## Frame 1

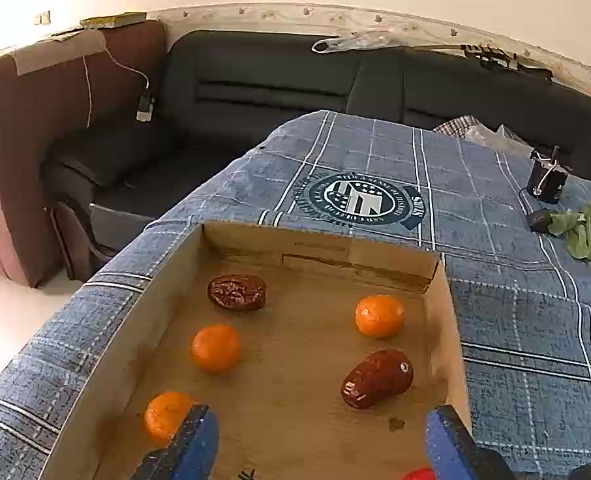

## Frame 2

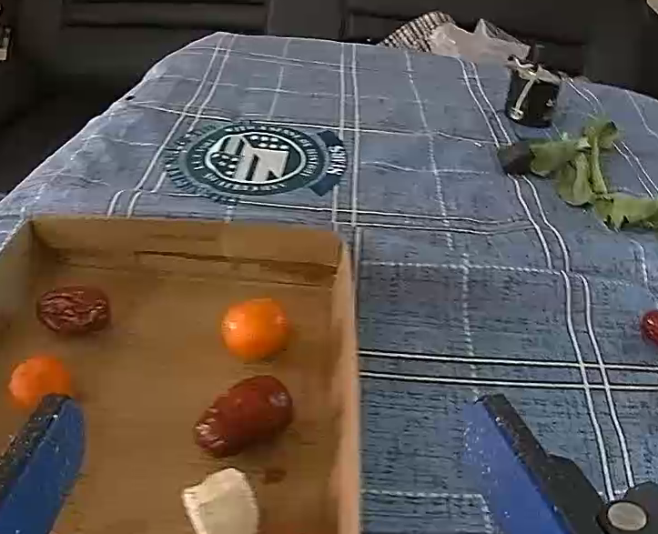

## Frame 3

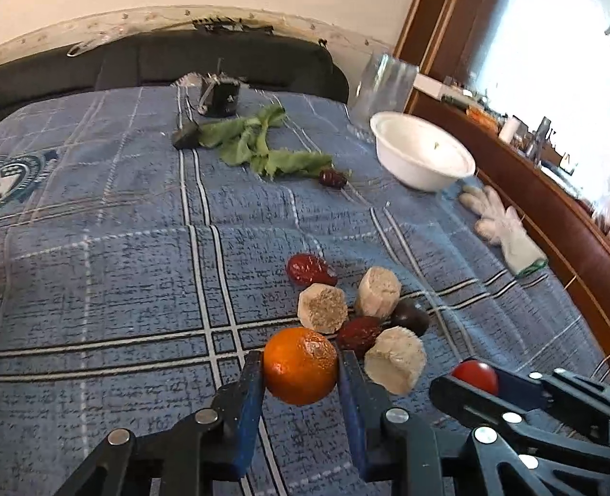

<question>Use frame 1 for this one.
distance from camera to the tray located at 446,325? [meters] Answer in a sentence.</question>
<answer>It's 0.259 metres away.</answer>
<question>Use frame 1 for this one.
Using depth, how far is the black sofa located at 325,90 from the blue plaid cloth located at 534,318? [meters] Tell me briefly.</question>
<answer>Estimated: 1.232 metres.</answer>
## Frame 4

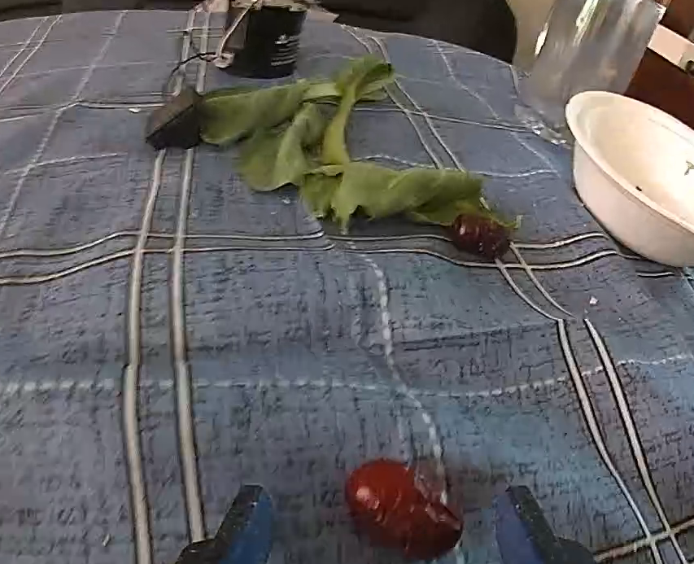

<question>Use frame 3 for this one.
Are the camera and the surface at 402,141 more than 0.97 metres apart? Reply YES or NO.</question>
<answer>NO.</answer>
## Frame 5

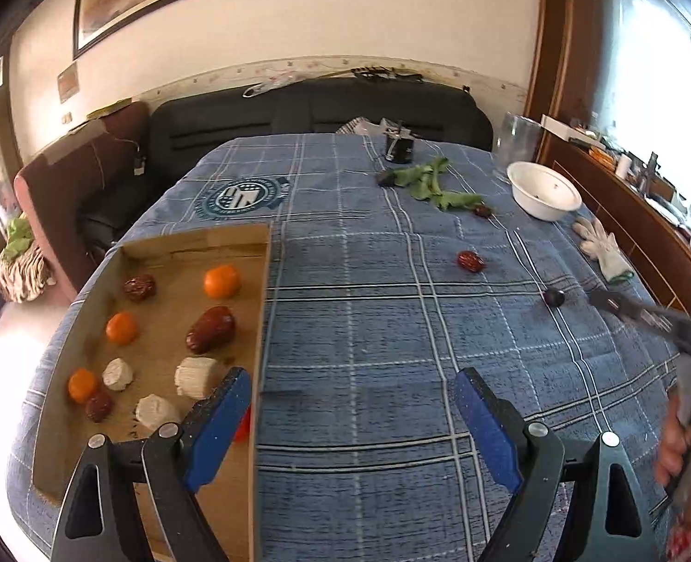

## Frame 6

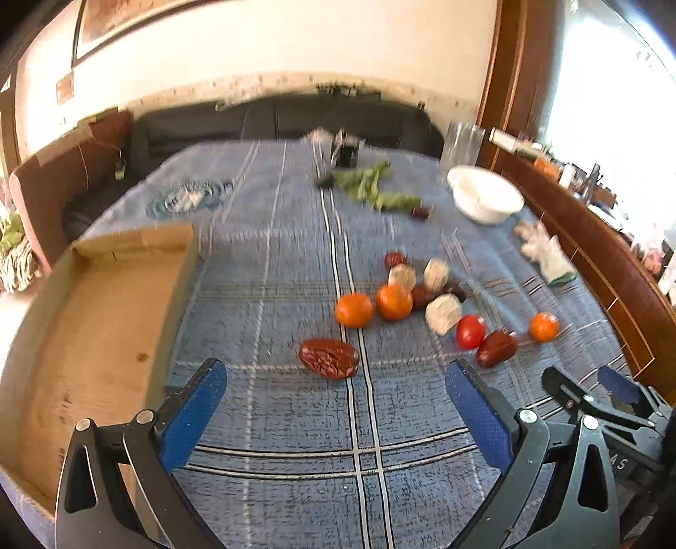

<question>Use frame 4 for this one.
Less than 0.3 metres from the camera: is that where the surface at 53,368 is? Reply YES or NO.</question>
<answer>YES.</answer>
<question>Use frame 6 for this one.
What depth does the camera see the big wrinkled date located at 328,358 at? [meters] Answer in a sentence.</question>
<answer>Its depth is about 0.175 metres.</answer>
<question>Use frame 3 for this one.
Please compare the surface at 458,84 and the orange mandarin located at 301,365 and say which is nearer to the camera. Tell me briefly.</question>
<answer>The orange mandarin located at 301,365.</answer>
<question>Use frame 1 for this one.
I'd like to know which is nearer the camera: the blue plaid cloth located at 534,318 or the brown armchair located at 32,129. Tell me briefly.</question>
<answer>the blue plaid cloth</answer>
